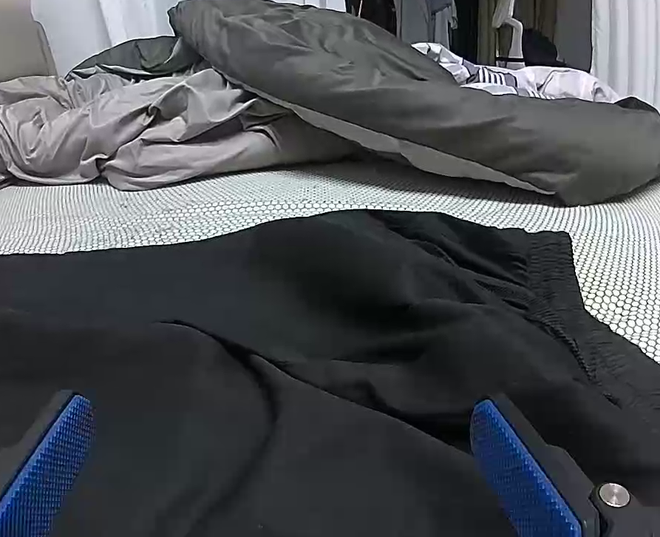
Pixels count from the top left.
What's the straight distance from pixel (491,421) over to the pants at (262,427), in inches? Around 5.3 inches.
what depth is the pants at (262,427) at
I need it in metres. Around 0.208 metres.
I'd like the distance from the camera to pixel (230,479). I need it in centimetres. Around 18.3 centimetres.
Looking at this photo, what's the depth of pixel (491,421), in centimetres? Around 10.0 centimetres.
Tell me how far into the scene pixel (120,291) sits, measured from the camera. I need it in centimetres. Around 38.5 centimetres.
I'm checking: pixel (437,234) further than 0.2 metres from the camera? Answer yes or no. Yes.
